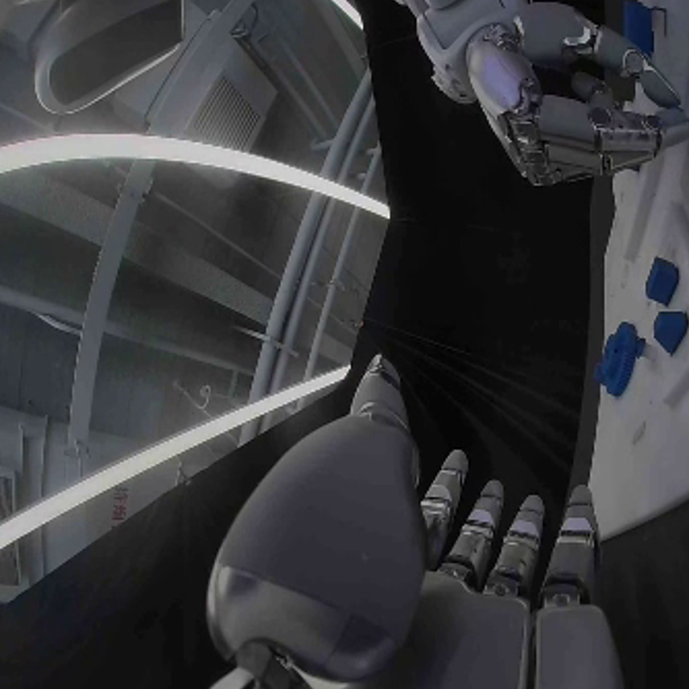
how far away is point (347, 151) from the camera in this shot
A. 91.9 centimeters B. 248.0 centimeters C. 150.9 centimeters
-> B
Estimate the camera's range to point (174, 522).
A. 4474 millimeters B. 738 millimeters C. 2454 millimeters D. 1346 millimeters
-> B
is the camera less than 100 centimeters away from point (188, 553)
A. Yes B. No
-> A
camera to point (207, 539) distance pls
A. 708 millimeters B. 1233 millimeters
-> A
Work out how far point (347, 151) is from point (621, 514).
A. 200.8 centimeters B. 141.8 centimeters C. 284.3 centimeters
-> C
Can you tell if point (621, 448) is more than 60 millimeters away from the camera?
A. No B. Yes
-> B
